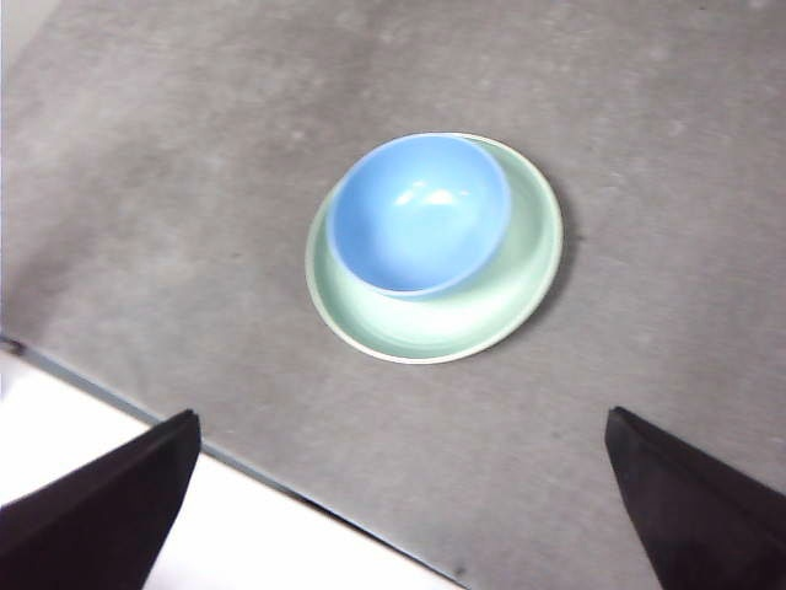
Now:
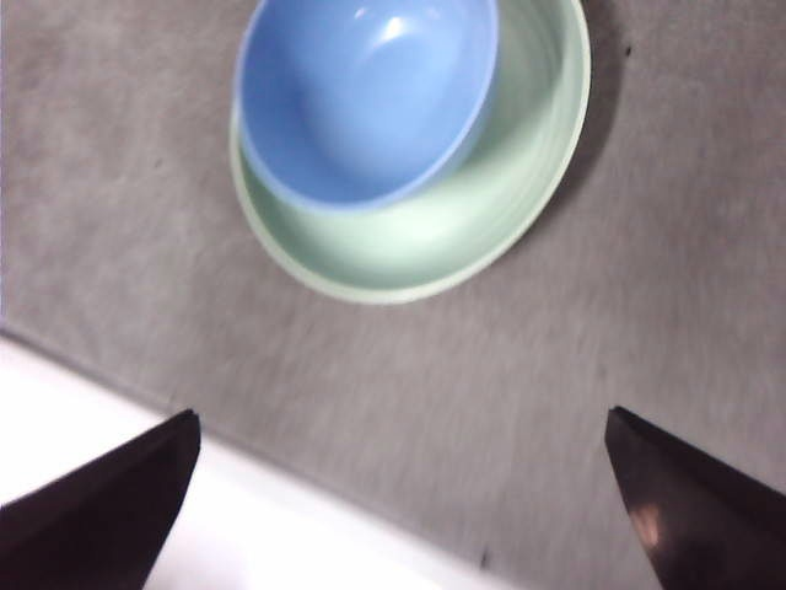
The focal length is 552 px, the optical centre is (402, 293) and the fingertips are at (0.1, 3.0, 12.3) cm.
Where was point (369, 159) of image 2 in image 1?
[406, 270]
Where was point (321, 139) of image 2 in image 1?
[373, 253]
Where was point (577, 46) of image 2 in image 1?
[552, 228]
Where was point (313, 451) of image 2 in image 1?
[325, 480]
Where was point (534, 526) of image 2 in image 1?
[501, 548]
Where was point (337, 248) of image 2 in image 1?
[369, 325]
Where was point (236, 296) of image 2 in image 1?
[282, 357]
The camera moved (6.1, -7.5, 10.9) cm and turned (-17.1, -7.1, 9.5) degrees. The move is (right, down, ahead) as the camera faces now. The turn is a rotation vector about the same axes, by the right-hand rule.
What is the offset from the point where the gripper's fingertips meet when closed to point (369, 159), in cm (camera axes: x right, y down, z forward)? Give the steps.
In image 1: (406, 270)
Lens distortion: small
Without the rotation = (406, 270) rotated by (17.1, 7.1, -9.5) degrees = (459, 91)
Disparity in x = 459 - 369 = 90 px
Pixels from centre = 459 - 402 = 57 px
Depth = (focal length · move right - pixels from centre · move ahead) / disparity = (552 · 6.1 - 57 · 10.9) / 90 = (3367.2 - 621.3) / 90 = 2745.9 / 90 = 30.5 cm
Right of the camera = (x - centre x) · depth / focal length = (369 - 402) · 30.5 / 552 = -1.8 cm
Down from the camera = (y - centre y) · depth / focal length = (159 - 293) · 30.5 / 552 = -7.4 cm
From the fingertips = (right, down, depth) - fingertips = (-1.8, -7.4, 30.5) - (0.1, 3.0, 12.3) = (-1.9, -10.4, 18.2) cm
Between the fingers? no
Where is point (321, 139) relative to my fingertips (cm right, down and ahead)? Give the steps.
In image 1: (373, 253)
Lens distortion: small
Without the rotation = (373, 253) rotated by (17.1, 7.1, -9.5) degrees = (421, 79)
Disparity in x = 421 - 321 = 100 px
Pixels from centre = 421 - 402 = 19 px
Depth = (focal length · move right - pixels from centre · move ahead) / disparity = (552 · 6.1 - 19 · 10.9) / 100 = (3367.2 - 207.1) / 100 = 3160.1 / 100 = 31.6 cm
Right of the camera = (x - centre x) · depth / focal length = (321 - 402) · 31.6 / 552 = -4.6 cm
Down from the camera = (y - centre y) · depth / focal length = (139 - 293) · 31.6 / 552 = -8.8 cm
From the fingertips = (right, down, depth) - fingertips = (-4.6, -8.8, 31.6) - (0.1, 3.0, 12.3) = (-4.7, -11.8, 19.3) cm
Between the fingers? no
